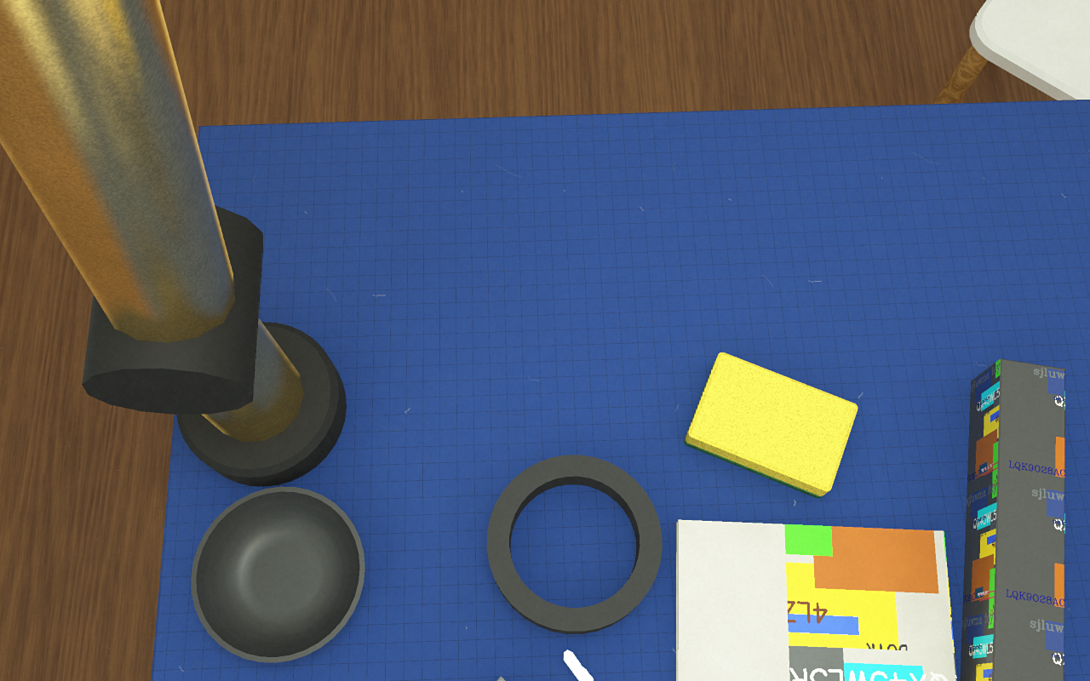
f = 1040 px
### What distance separates the bowl at pixel (278, 575) from the camera? Answer in cm. Just the number.
61.7

### Which is nearer to us in this shot, the surface at (146, 643) or the surface at (1067, 262)?
surface at (1067, 262)

### How far does the camera sit from the sponge at pixel (771, 426)? Answer in cm. Just the number.
62.7

